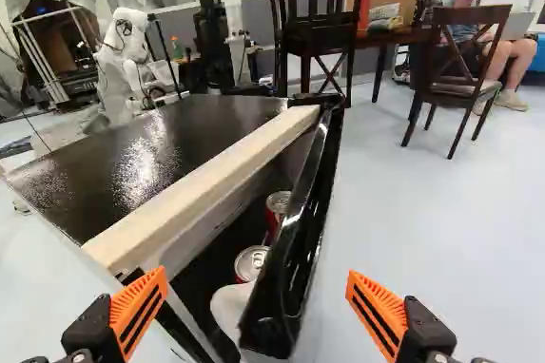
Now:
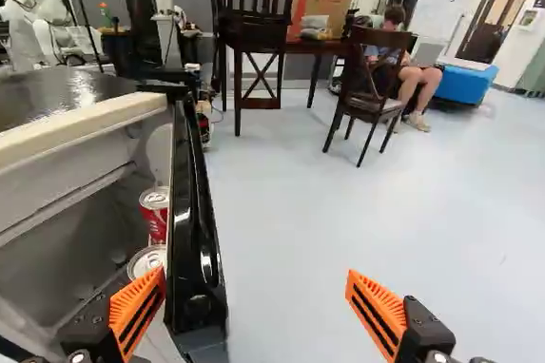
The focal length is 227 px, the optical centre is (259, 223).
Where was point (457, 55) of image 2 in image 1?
[540, 20]
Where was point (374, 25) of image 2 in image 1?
[444, 3]
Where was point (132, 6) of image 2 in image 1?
[201, 34]
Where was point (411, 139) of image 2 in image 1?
[504, 121]
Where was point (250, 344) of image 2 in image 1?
[367, 359]
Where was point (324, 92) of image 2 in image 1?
[390, 83]
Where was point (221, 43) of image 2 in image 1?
[283, 53]
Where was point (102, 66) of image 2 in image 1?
[180, 94]
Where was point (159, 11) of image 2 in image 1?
[231, 34]
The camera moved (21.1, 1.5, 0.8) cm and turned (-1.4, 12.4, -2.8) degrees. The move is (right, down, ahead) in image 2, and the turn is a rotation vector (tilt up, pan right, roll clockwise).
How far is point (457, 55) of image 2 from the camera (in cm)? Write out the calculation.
In image 1: (540, 20)
Lens distortion: too large to triangulate
Depth ≈ 571.1 cm
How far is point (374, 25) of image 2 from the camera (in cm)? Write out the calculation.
In image 1: (444, 3)
Lens distortion: too large to triangulate
Depth ≈ 270.3 cm
